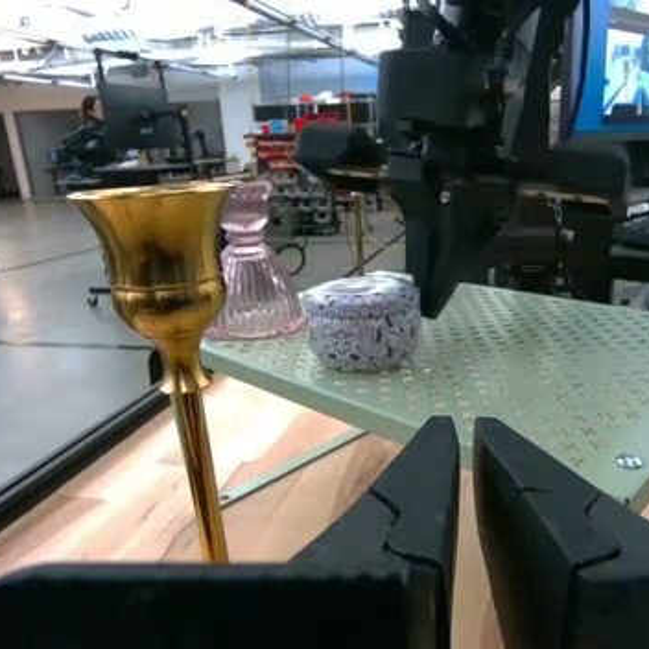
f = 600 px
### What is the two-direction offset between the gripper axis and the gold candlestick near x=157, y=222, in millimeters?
Move the gripper 65 mm left and 35 mm up.

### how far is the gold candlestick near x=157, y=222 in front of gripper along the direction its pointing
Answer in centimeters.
Close to 3.3 cm.

